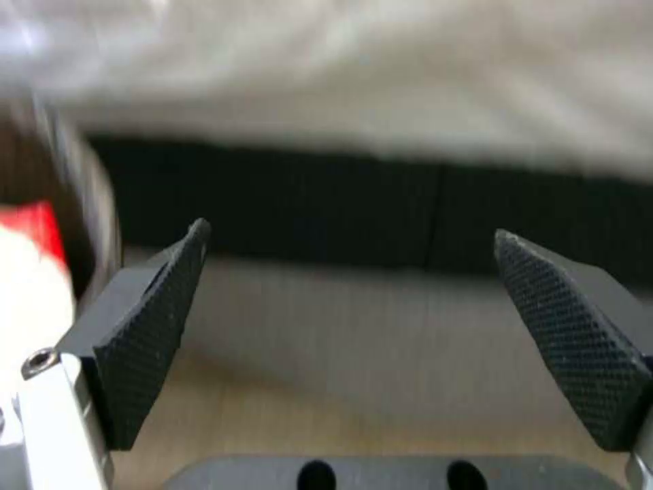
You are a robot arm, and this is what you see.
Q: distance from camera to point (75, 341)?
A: 73 mm.
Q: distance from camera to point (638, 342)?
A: 70 mm.
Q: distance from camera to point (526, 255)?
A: 103 mm.
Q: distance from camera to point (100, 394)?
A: 71 mm.
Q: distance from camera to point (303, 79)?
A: 280 mm.
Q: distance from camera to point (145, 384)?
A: 85 mm.
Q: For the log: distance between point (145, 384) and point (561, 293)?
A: 111 mm.
